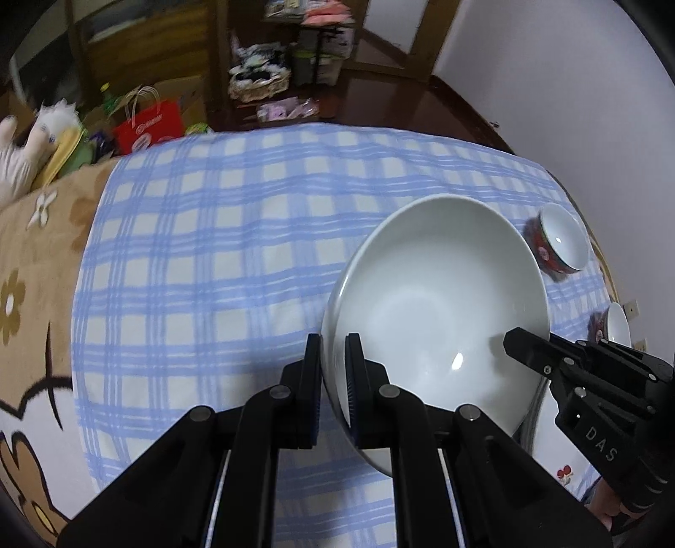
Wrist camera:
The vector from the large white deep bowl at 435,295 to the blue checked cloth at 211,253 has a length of 7.9 inches.
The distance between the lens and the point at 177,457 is 1.9 inches.
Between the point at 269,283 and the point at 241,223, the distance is 2.9 inches.
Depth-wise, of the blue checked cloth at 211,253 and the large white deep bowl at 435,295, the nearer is the large white deep bowl.
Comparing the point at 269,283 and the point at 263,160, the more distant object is the point at 263,160.
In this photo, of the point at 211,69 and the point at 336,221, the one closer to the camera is the point at 336,221.
